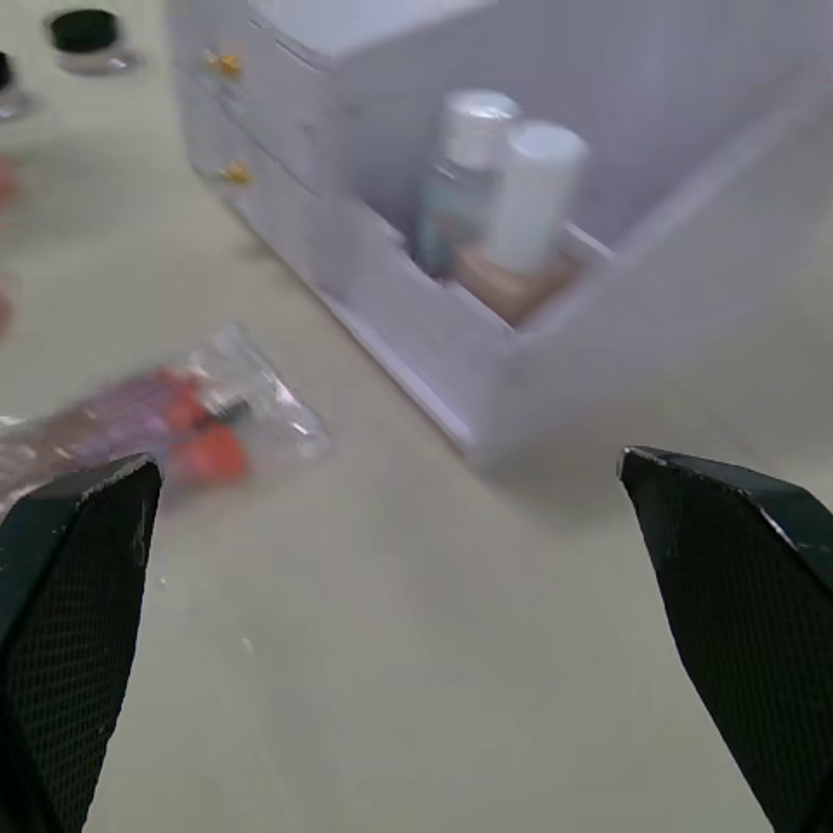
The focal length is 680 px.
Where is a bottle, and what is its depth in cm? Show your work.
Position in the image: (518, 268)
Endpoints: (496, 313), (575, 134)
Apparent span = sqrt((575 - 496)^2 + (313 - 134)^2) = 196 px
Physical span: about 6.3 cm
Depth = focal length * physical span / apparent span = 680 * 6.3 / 196 = 21.9 cm
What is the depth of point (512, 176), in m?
0.220
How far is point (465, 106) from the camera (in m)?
0.234
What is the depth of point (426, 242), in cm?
27.2
